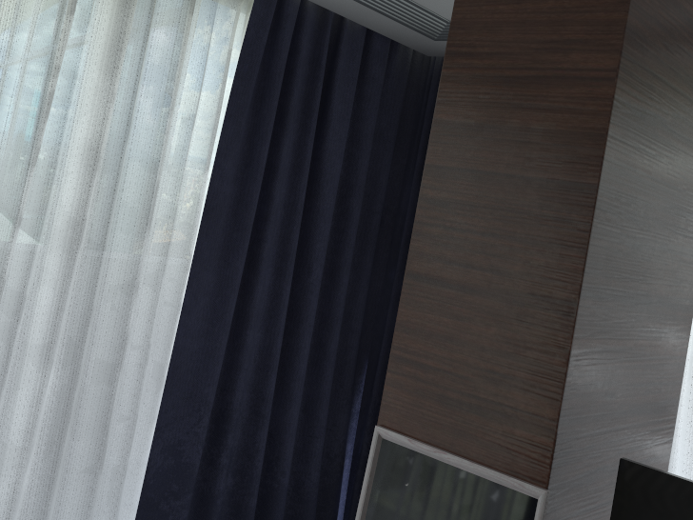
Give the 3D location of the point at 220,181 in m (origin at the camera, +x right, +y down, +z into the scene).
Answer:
(-0.48, -0.30, 3.20)

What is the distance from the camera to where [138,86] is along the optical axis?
2877 millimetres

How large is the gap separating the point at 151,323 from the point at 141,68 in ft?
3.00

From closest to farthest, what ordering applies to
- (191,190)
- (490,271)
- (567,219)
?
(567,219) < (490,271) < (191,190)

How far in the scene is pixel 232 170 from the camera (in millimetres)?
3255

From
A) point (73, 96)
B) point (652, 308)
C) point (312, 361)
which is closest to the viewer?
point (652, 308)

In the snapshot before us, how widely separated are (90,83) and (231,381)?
1314 millimetres

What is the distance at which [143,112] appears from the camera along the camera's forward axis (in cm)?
296

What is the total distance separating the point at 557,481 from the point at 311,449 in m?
2.02

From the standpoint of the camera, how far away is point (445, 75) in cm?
218

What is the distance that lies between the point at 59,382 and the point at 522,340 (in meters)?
1.66

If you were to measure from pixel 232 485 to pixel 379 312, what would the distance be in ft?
3.38

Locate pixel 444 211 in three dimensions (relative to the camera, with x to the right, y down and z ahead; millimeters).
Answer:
(251, -124, 2154)

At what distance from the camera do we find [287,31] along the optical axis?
328cm

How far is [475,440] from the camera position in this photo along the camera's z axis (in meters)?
2.05

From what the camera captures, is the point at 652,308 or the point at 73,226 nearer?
the point at 652,308

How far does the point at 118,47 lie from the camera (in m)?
2.76

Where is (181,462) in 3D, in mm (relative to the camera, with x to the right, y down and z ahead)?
(-621, 758, 3307)

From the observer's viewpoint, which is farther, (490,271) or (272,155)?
(272,155)

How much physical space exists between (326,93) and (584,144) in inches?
72.1

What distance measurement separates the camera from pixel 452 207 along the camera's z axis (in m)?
2.14

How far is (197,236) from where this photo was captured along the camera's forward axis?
3172 millimetres

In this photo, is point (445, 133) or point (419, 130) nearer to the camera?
point (445, 133)
